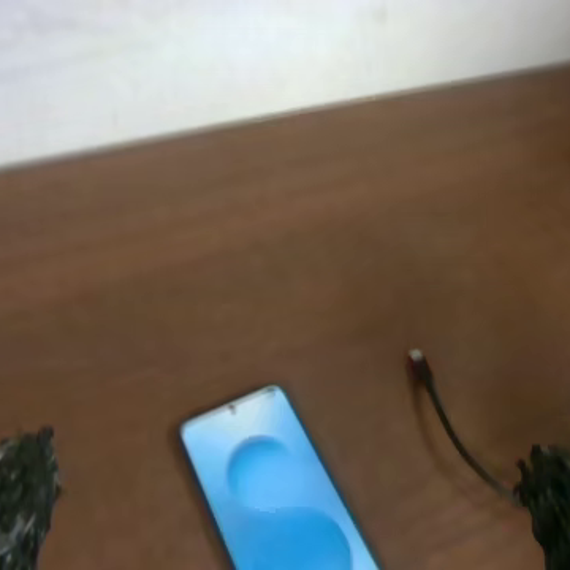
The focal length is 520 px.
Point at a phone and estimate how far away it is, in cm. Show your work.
Pixel: (284, 520)
Edges: (218, 526), (327, 472)
Span in the image = √((327 - 218)² + (526 - 472)²) = 122 px
Actual span ≈ 7.2 cm
Distance from the camera = focal length · actual span / span in the image = 520 · 7.2 / 122 = 30.7 cm
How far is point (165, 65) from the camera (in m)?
0.438
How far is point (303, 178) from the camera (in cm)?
48.5
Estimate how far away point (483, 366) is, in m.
0.393
